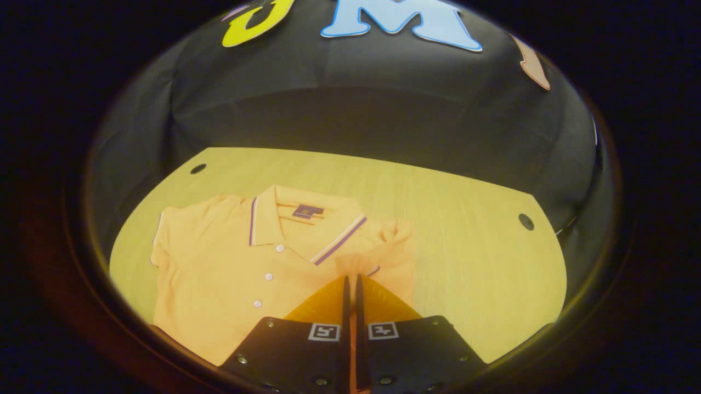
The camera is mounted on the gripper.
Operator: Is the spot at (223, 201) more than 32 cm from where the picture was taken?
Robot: no
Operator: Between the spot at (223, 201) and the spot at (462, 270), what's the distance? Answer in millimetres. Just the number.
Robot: 369
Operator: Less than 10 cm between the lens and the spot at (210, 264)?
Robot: no
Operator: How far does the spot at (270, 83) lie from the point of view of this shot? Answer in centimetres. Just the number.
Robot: 31.6
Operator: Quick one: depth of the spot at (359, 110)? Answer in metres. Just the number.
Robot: 0.332
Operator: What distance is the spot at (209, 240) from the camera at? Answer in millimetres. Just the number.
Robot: 173
